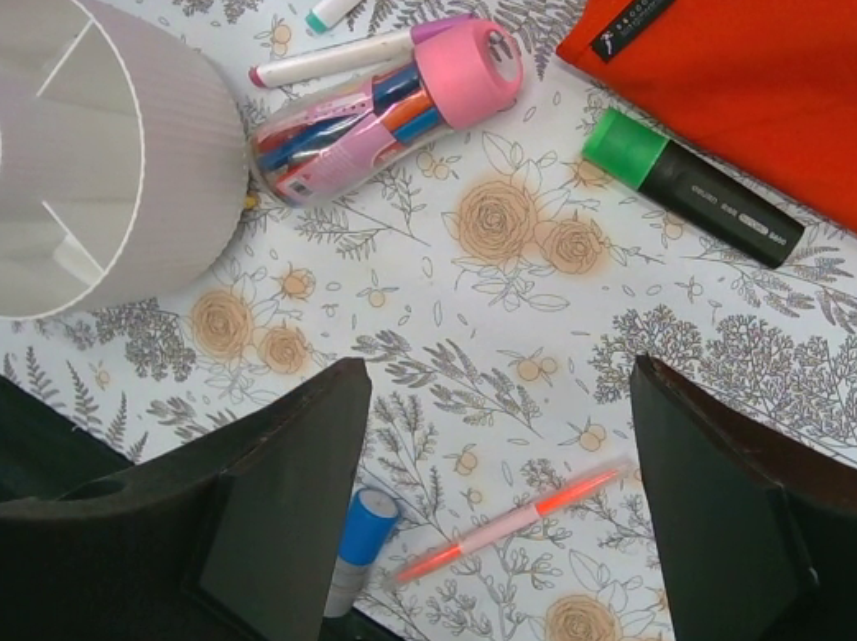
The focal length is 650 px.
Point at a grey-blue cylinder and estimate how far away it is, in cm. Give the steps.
Pixel: (359, 544)
Edges: (349, 612), (379, 489)
Span in pixels = √((379 − 349)² + (612 − 489)²) = 127 px
True span ≈ 7.1 cm
Depth = focal length × true span / span in pixels = 650 × 7.1 / 127 = 36.3 cm
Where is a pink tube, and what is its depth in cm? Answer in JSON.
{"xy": [389, 117], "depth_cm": 29.3}
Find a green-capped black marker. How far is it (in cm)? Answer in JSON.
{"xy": [693, 191], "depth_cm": 29.1}
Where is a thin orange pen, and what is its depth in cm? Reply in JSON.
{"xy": [512, 520], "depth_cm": 33.4}
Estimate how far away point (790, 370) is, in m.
0.304
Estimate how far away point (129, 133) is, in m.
0.318
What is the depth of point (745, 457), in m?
0.087
